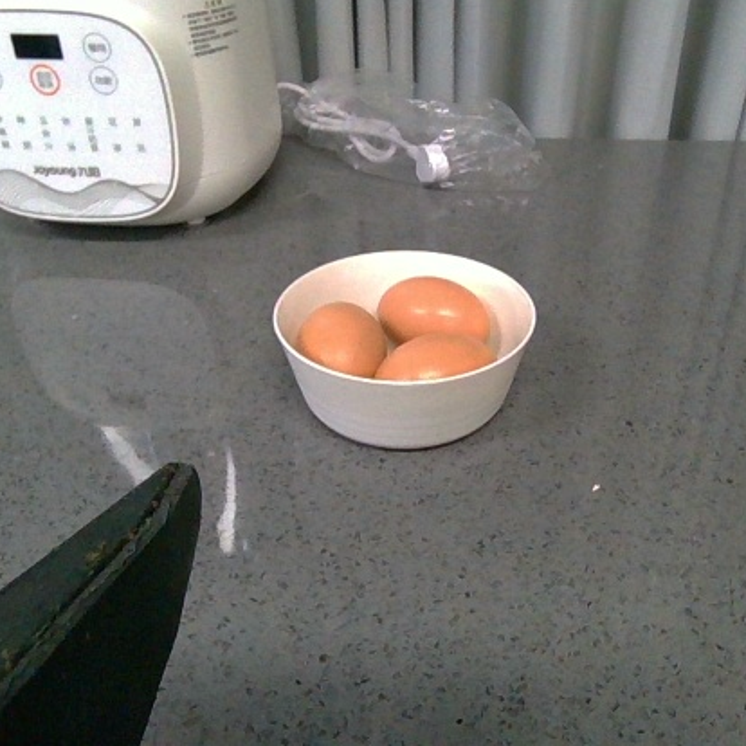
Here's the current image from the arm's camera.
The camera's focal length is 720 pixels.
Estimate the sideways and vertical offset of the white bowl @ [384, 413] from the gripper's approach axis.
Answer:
Left: 23 millimeters; down: 109 millimeters.
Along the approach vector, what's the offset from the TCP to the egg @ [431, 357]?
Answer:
178 millimeters.
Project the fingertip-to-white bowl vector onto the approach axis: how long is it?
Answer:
159 millimeters.
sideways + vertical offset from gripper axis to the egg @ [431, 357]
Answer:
Left: 4 millimeters; down: 94 millimeters.
